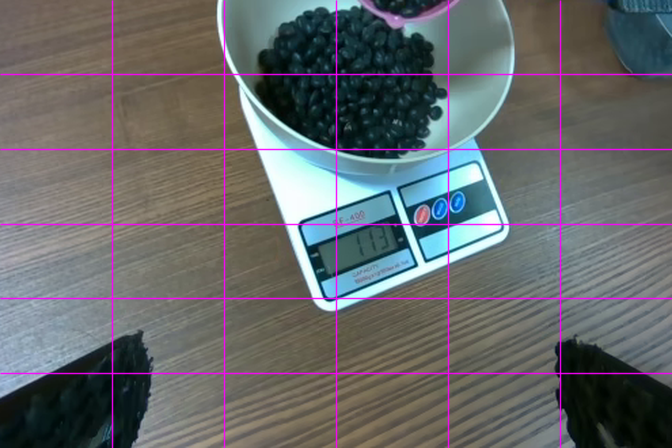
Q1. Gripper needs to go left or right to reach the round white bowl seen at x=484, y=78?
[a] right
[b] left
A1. [a]

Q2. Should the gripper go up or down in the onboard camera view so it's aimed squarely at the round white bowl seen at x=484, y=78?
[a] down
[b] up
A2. [b]

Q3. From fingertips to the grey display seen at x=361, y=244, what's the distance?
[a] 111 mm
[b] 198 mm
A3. [b]

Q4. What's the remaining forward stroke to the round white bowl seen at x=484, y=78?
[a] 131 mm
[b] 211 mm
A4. [b]

